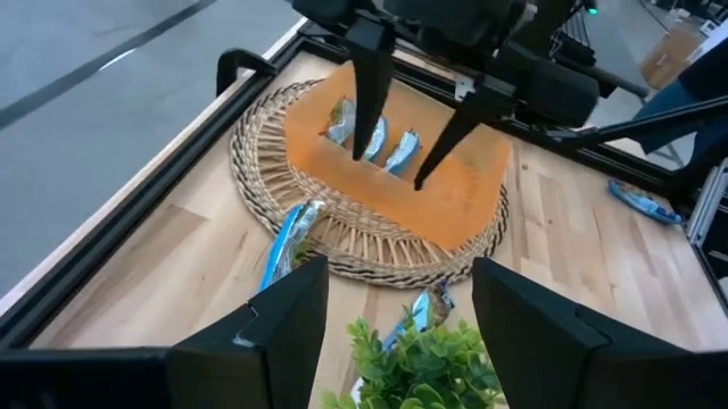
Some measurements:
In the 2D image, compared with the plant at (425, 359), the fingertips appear higher.
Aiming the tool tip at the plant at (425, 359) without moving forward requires 0.022 m to the right and 0.094 m down.
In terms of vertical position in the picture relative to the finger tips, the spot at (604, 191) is further up.
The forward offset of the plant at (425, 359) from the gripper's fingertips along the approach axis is 0.068 m.
